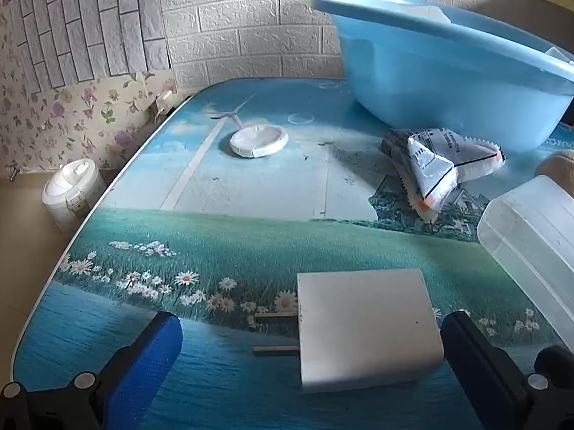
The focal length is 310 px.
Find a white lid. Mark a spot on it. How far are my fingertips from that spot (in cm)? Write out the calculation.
Where the fingertips would meet: at (309, 306), depth: about 13.1 cm
White lid: at (259, 140), depth: about 19.3 cm
Forward = object depth - fingertip depth = 19.3 - 13.1 = 6.2 cm
Right of the fingertips: about -3.3 cm
Down from the fingertips: about -9.1 cm
Total distance = sqrt(forward^2 + right^2 + down^2) = sqrt(6.2^2 + (-3.3)^2 + (-9.1)^2) = 11.5 cm
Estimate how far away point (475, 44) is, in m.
0.107
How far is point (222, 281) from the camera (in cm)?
12.8
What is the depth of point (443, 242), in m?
0.142
